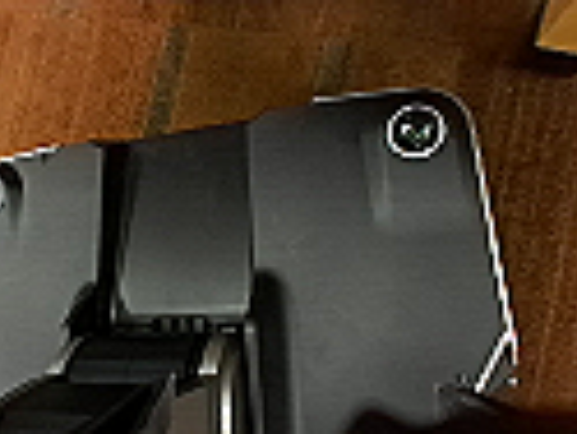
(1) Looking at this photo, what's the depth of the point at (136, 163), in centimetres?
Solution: Approx. 52.8 centimetres.
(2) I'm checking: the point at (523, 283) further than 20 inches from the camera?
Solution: Yes.
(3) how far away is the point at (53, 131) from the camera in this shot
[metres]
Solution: Approx. 0.835 metres.
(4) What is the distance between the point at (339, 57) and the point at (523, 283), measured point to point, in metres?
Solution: Approx. 0.472 metres.
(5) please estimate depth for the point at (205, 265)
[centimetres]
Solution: Approx. 47.3 centimetres.
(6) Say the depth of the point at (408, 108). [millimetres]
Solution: Approx. 430 millimetres.
